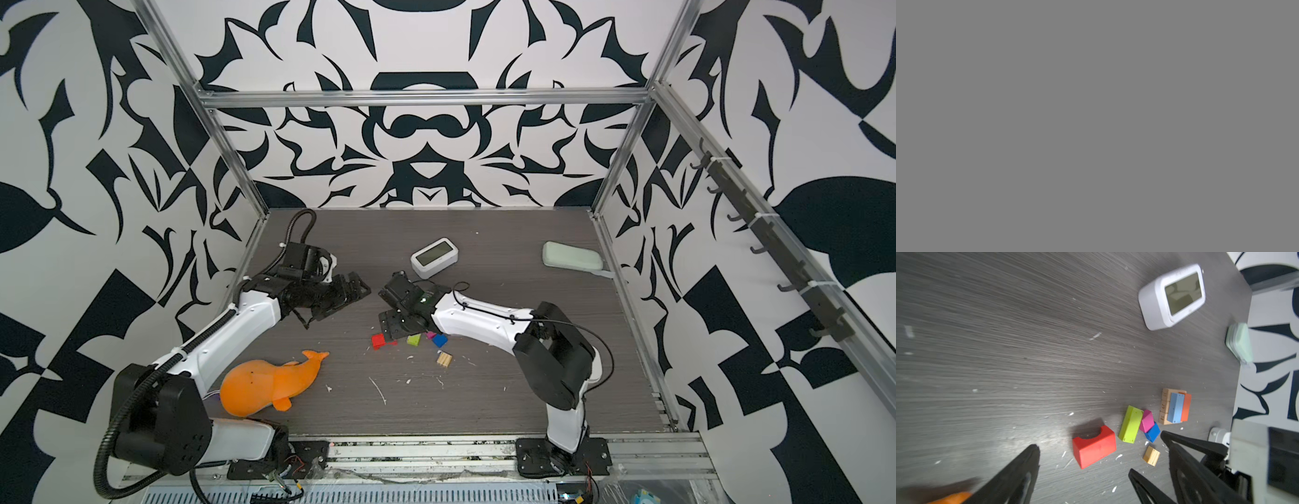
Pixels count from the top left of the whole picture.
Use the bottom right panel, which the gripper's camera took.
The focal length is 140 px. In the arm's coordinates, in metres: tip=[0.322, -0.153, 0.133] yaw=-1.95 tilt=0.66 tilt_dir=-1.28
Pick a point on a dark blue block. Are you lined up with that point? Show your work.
Dark blue block: at (1152, 433)
Going straight down, the gripper lands at: (1055, 405)
Gap right in the image ≈ 0.192 m
Gap up in the image ≈ -0.082 m
Image right, in the arm's axes = (cos(yaw), sin(yaw)) = (cos(-1.95), sin(-1.95)) = (-0.370, -0.929)
Image up, in the arm's axes = (-sin(yaw), cos(yaw)) = (0.929, -0.370)
Move = gap right × image right + gap up × image up = 0.192 × (-0.370, -0.929) + (-0.082) × (0.929, -0.370) = (-0.147, -0.148) m
Target = tip + move = (0.322, -0.153) + (-0.147, -0.148) = (0.175, -0.301) m
Distance to move = √((-0.147)² + (-0.148)²) = 0.209 m
Lined up (within 0.02 m)? 0.209 ≥ 0.02, so no
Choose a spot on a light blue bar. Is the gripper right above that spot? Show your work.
Light blue bar: at (1175, 407)
Going straight down, the gripper lands at: (1055, 405)
Gap right in the image ≈ 0.246 m
Gap up in the image ≈ -0.037 m
Image right, in the arm's axes = (cos(yaw), sin(yaw)) = (cos(-1.95), sin(-1.95)) = (-0.370, -0.929)
Image up, in the arm's axes = (-sin(yaw), cos(yaw)) = (0.929, -0.370)
Move = gap right × image right + gap up × image up = 0.246 × (-0.370, -0.929) + (-0.037) × (0.929, -0.370) = (-0.125, -0.215) m
Target = tip + move = (0.322, -0.153) + (-0.125, -0.215) = (0.197, -0.368) m
Distance to move = √((-0.125)² + (-0.215)²) = 0.249 m
Lined up (within 0.02 m)? 0.249 ≥ 0.02, so no
